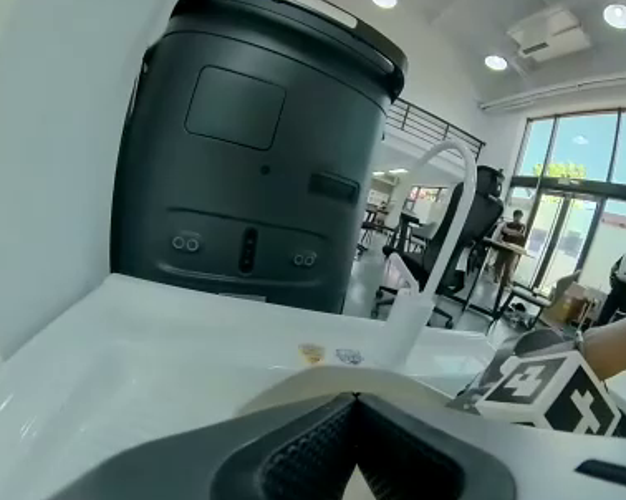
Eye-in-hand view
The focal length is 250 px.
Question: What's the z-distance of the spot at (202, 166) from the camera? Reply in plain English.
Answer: Maybe 1.4 ft.

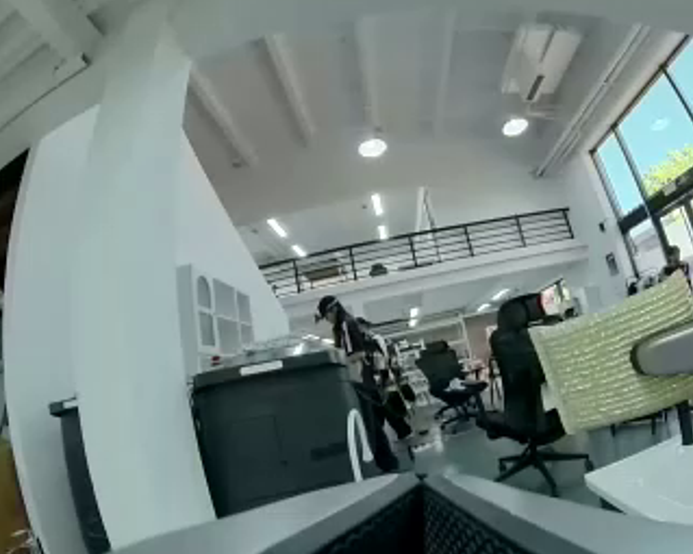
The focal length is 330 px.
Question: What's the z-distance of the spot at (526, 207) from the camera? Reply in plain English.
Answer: Maybe 21.0 ft.

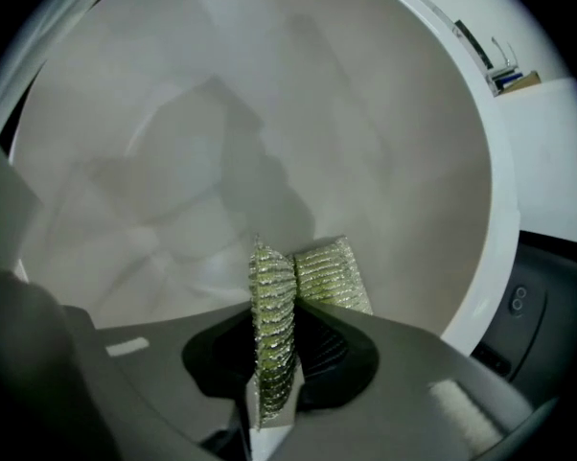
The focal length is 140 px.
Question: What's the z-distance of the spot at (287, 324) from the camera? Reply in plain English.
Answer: Maybe 0.3 ft.

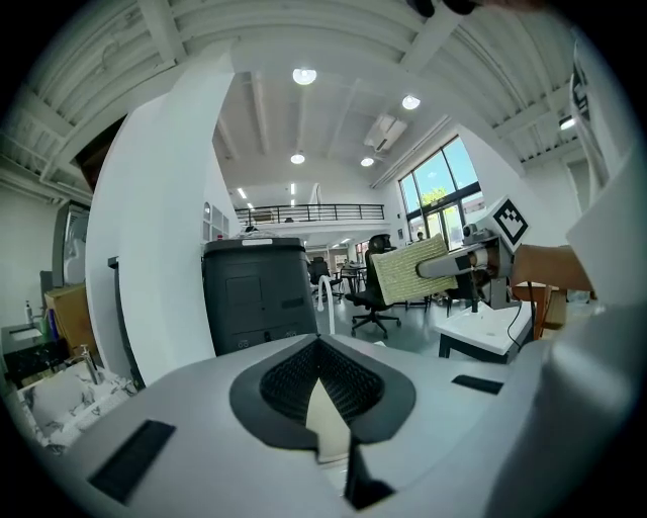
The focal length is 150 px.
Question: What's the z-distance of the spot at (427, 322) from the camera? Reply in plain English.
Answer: Maybe 5.3 ft.

